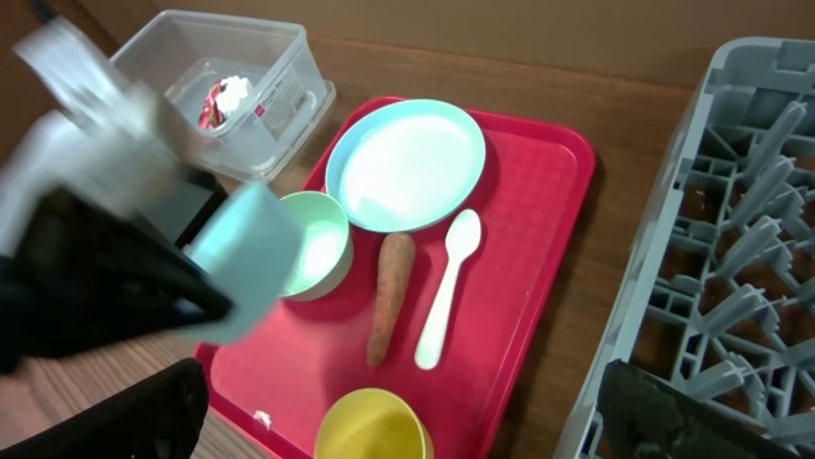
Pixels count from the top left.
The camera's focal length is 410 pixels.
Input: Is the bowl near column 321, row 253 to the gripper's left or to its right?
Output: I'd say left.
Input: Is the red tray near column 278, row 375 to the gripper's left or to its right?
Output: I'd say left.
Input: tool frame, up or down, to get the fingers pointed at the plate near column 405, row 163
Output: Move the gripper down.
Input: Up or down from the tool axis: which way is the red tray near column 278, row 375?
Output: The gripper should go down.
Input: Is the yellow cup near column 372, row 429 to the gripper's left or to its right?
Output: I'd say left.
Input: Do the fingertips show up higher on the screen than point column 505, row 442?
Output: Yes.
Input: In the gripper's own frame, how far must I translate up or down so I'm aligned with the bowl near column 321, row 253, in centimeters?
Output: The gripper should go 14.0cm down.
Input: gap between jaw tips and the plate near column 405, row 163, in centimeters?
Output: Approximately 40.6cm.
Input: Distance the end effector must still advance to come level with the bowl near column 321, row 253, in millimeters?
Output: It's 326mm.
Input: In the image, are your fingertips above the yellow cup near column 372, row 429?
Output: Yes.
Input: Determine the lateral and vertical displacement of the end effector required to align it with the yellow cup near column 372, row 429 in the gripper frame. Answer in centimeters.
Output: It's 2.4cm left and 19.2cm down.
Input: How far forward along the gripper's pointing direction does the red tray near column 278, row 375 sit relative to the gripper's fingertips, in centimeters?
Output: Estimated 23.0cm.
